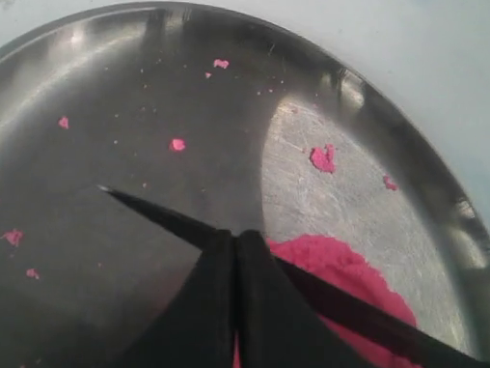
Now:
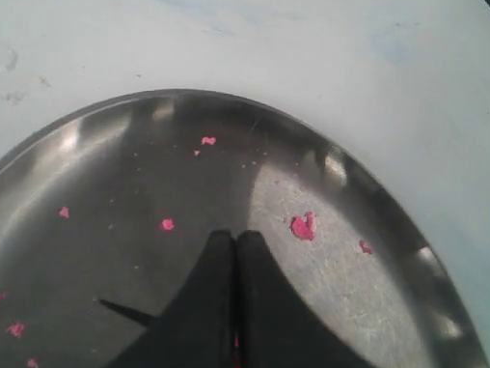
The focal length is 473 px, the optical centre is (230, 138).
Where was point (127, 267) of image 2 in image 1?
[134, 184]
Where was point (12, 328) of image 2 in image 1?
[8, 236]
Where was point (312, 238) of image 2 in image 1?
[332, 170]
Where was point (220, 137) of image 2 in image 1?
[233, 60]
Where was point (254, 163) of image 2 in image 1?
[270, 91]
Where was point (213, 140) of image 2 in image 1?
[226, 63]
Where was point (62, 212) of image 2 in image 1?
[61, 122]
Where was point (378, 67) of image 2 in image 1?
[399, 6]
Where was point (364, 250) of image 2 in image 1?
[387, 186]
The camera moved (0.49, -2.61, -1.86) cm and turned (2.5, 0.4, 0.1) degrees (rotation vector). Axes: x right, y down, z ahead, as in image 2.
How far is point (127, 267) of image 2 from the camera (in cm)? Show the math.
Same point in image 1: (134, 184)
Lens distortion: small
Without the rotation = (134, 184) rotated by (-2.5, -0.4, -0.1) degrees = (130, 205)
Shift in y = 205 - 267 = -62 px
Pixels from centre = 205 - 138 = 67 px
Depth = (focal length * move down - pixels from centre * move ahead) / shift = (473 * (-2.61) - 67 * (-1.86)) / (-62) = (-1234.53 - (-124.62)) / (-62) = -1109.91 / (-62) = 17.9 cm
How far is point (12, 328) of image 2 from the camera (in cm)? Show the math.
Same point in image 1: (8, 236)
Lens distortion: small
Without the rotation = (8, 236) rotated by (-2.5, -0.4, -0.1) degrees = (2, 258)
Shift in y = 258 - 328 = -70 px
Pixels from centre = 258 - 138 = 120 px
Depth = (focal length * move down - pixels from centre * move ahead) / shift = (473 * (-2.61) - 120 * (-1.86)) / (-70) = (-1234.53 - (-223.2)) / (-70) = -1011.33 / (-70) = 14.4 cm
